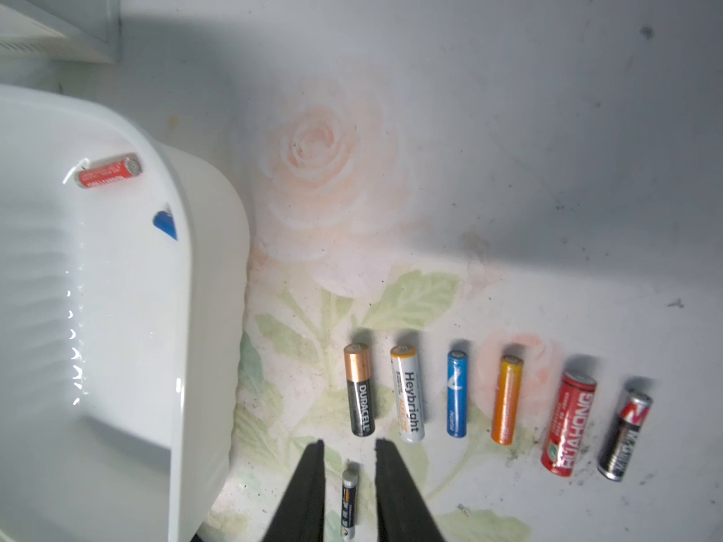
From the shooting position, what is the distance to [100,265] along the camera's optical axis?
0.197 meters

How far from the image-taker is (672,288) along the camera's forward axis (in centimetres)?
14.6

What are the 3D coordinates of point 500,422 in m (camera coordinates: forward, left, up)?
(0.162, -0.072, -0.074)

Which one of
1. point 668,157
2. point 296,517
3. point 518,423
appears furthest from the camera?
point 518,423

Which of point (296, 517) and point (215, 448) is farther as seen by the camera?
point (215, 448)

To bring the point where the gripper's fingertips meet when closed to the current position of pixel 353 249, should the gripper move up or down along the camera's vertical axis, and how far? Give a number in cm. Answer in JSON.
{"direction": "up", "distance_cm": 6.3}

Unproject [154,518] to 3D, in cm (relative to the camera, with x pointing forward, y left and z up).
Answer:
(19.3, 14.2, -15.7)

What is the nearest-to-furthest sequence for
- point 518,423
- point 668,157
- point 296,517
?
1. point 296,517
2. point 668,157
3. point 518,423

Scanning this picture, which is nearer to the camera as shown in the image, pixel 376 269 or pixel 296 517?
pixel 296 517

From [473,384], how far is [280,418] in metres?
0.121

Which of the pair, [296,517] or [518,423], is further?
[518,423]

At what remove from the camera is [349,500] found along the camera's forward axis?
0.608ft

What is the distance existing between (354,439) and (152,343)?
15.0 centimetres

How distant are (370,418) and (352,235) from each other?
9.6cm

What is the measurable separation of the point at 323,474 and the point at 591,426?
0.149m

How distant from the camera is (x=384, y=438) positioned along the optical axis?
18.4cm

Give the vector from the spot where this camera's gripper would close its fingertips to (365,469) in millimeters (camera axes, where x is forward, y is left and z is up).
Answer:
(96, -8, -64)

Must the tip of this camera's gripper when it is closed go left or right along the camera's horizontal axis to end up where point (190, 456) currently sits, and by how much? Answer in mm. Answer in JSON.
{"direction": "left", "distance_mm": 77}

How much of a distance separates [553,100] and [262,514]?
0.289m

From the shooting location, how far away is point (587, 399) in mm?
149

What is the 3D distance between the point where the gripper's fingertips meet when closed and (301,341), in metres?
0.094

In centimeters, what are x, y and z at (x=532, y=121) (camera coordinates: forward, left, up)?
(14.4, -7.6, 6.2)

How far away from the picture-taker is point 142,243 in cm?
18.9

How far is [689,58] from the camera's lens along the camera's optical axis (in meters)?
0.132

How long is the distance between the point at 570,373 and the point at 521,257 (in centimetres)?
5.8

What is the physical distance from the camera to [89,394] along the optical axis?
0.217 meters

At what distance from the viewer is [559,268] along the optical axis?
0.152 meters
